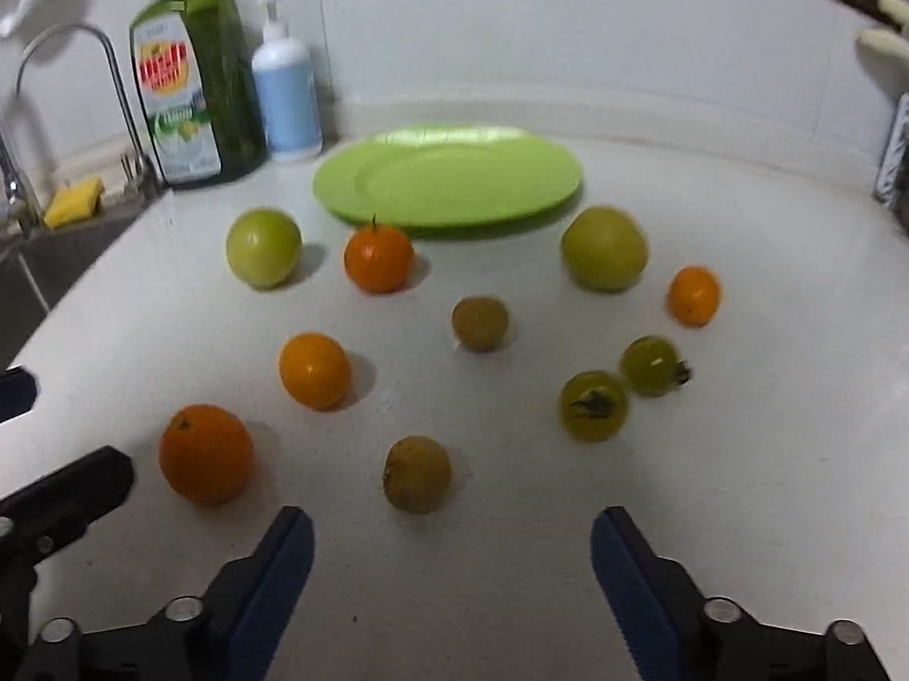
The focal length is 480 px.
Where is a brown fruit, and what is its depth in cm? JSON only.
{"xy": [417, 473], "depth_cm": 16.7}
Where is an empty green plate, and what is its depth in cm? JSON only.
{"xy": [448, 175], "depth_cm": 38.6}
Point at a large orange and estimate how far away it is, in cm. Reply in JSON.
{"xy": [206, 452], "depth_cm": 16.6}
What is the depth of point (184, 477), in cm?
16.4
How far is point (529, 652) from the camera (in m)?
0.141
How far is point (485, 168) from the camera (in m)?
0.394
